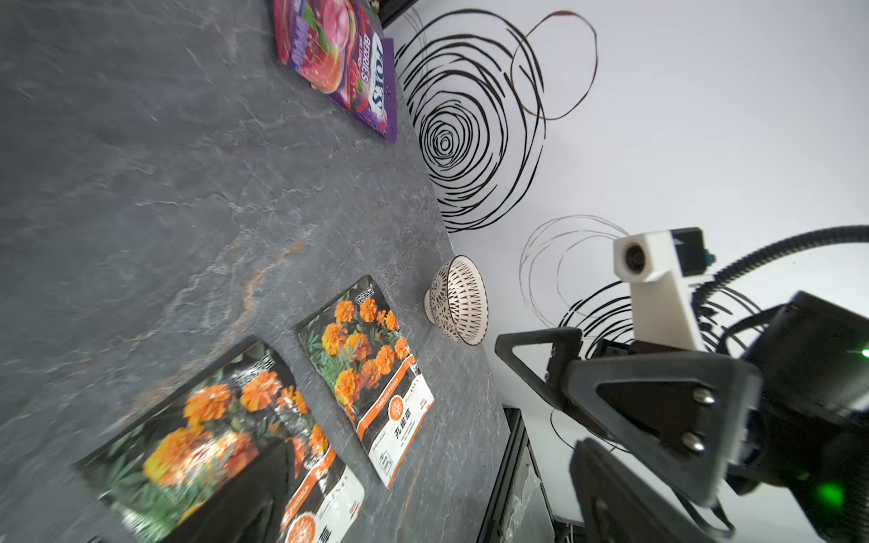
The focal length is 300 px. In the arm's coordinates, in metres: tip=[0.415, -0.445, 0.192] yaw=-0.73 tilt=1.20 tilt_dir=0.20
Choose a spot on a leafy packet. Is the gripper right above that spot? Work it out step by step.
Leafy packet: pixel (333, 48)
Where the gripper would land: (190, 425)
Error right in the picture ≈ 0.034 m
Error up in the picture ≈ 0.334 m
Picture right, in the arm's axes = (cos(yaw), sin(yaw)) = (cos(-0.73), sin(-0.73)) = (0.745, -0.667)
Picture up, in the arm's axes = (-sin(yaw), cos(yaw)) = (0.667, 0.745)
Move = error right * picture right + error up * picture up = 0.034 * (0.745, -0.667) + 0.334 * (0.667, 0.745) = (0.248, 0.226) m
Target = tip + move = (0.415, -0.445) + (0.248, 0.226) = (0.663, -0.219) m
Length of the move = sqrt(0.248^2 + 0.226^2) = 0.336 m
Lined up (within 0.02 m)? 0.336 >= 0.02, so no
